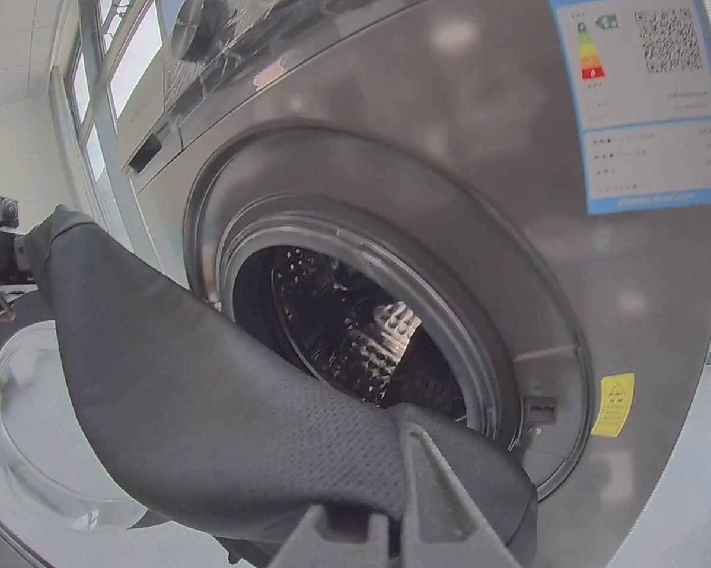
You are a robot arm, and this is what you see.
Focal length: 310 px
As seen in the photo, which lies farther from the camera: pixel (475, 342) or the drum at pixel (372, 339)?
the drum at pixel (372, 339)
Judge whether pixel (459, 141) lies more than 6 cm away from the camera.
yes
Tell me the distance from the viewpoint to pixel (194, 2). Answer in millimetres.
~169 mm
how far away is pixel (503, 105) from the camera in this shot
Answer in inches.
~4.5 in
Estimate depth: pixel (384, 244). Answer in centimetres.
~19.7 cm
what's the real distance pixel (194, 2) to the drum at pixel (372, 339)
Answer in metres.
~0.613 m
